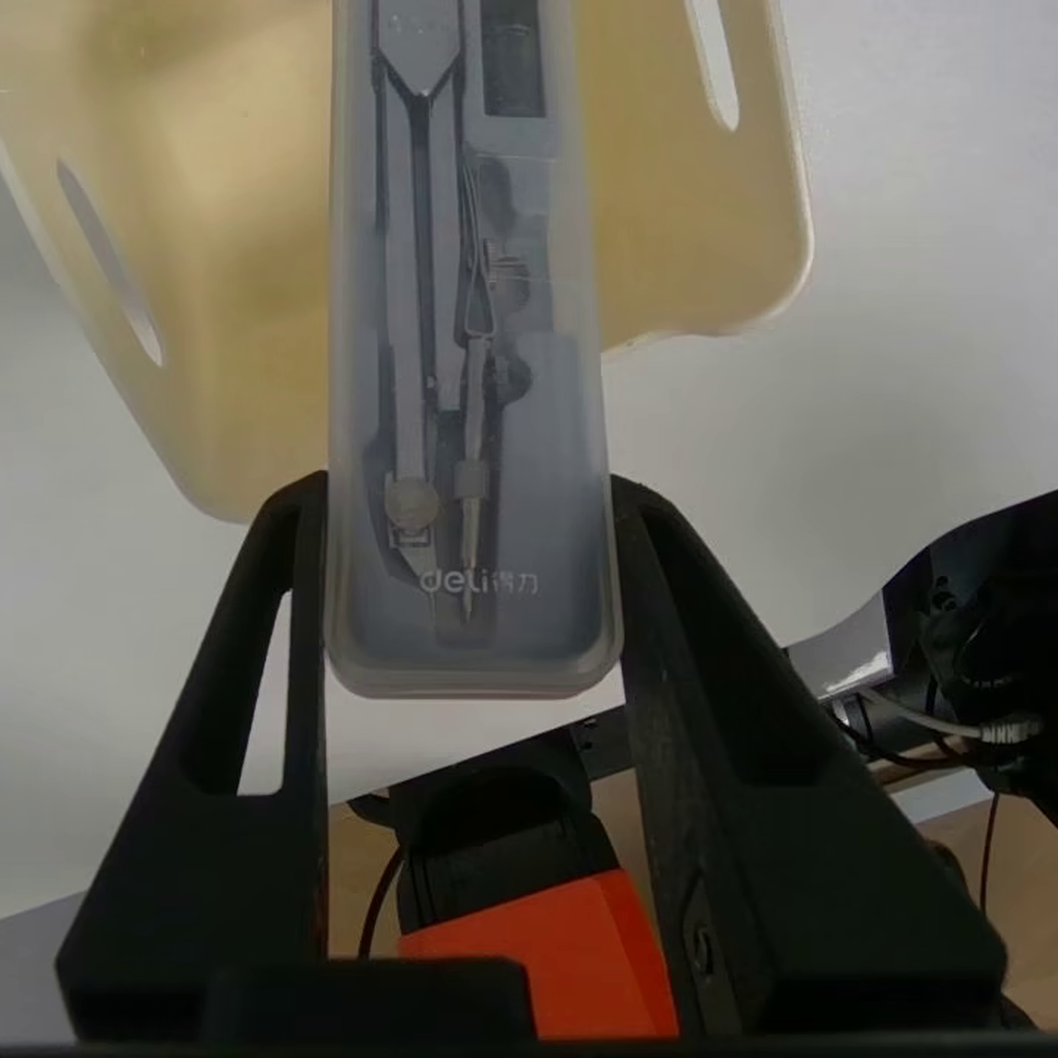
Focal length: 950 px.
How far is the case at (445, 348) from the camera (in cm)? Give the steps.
Actual size: about 3.3 cm
Opposite edges: (331, 348), (600, 348)
Apparent size = 600 - 331 = 269 px
Depth = focal length * actual size / apparent size = 950 * 3.3 / 269 = 11.7 cm
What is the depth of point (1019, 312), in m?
0.297
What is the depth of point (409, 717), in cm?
35.4
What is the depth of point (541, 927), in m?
0.349
